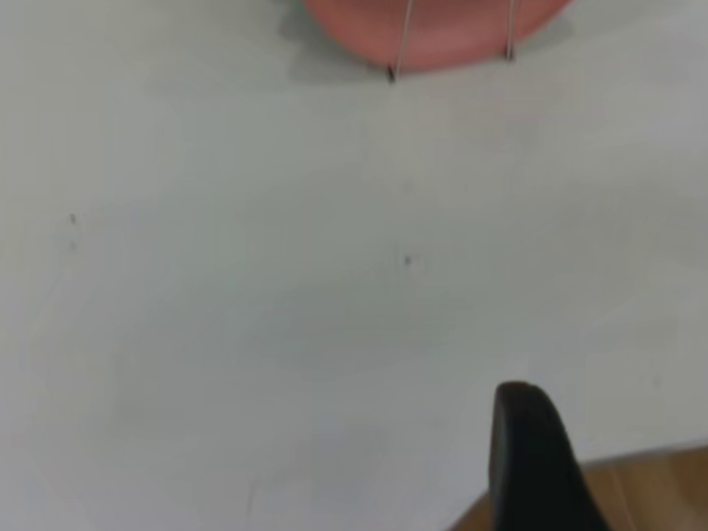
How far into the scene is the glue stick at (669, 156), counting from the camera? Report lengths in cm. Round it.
No glue stick in view.
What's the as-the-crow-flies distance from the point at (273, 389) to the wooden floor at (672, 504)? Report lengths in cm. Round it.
About 23 cm.
